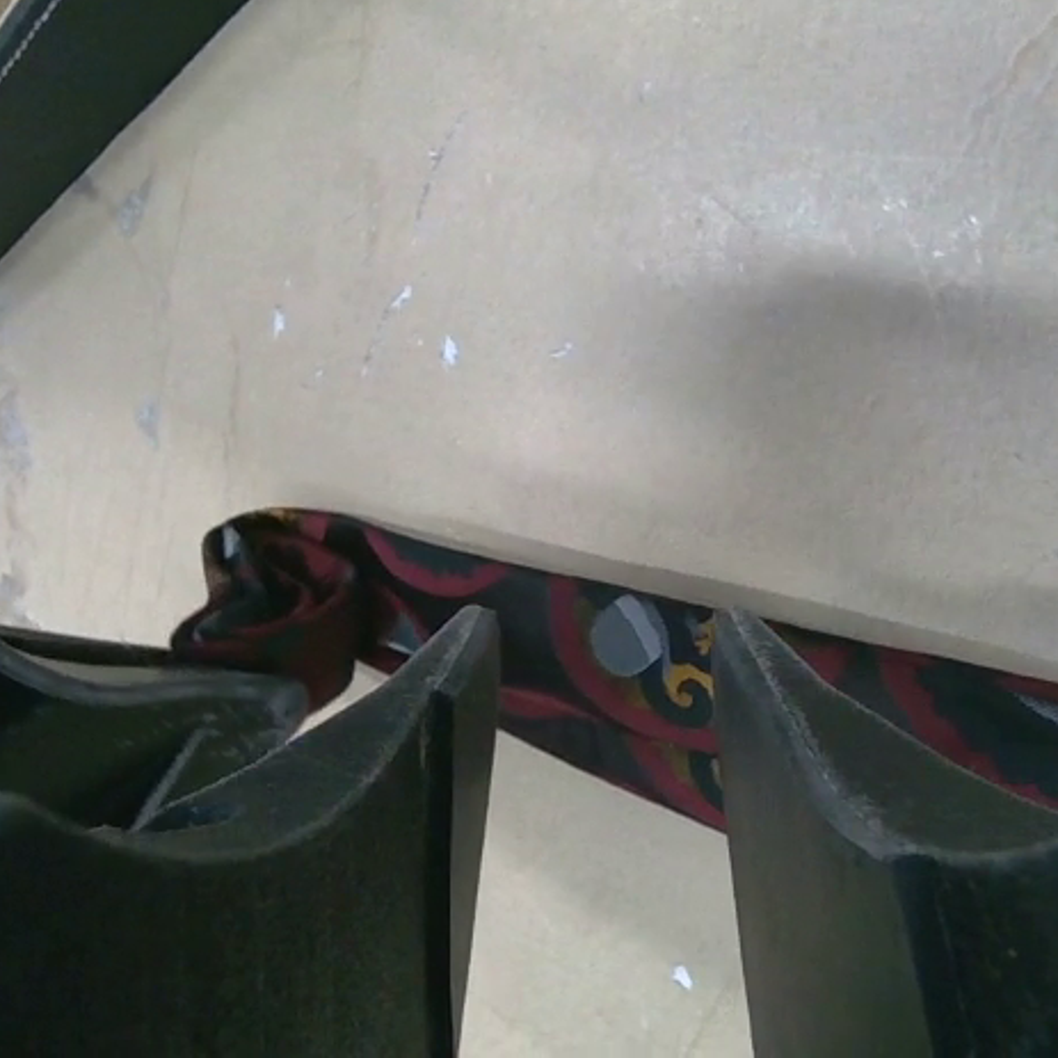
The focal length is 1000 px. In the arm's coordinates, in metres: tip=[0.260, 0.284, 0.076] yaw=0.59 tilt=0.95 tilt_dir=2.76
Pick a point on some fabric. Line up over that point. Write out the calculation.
Fabric: pixel (337, 590)
Spot straight below the gripper: (809, 559)
Offset right in the image ≈ -0.127 m
Offset up in the image ≈ -0.020 m
Image right, in the arm's axes = (cos(yaw), sin(yaw)) = (cos(0.59), sin(0.59)) = (0.831, 0.556)
Image up, in the arm's axes = (-sin(yaw), cos(yaw)) = (-0.556, 0.831)
Move = offset right × image right + offset up × image up = -0.127 × (0.831, 0.556) + (-0.020) × (-0.556, 0.831) = (-0.094, -0.087) m
New position = tip + move = (0.260, 0.284) + (-0.094, -0.087) = (0.166, 0.197) m
Distance to move = √((-0.094)² + (-0.087)²) = 0.128 m
Lined up already (within 0.02 m)? 0.128 ≥ 0.02, so no
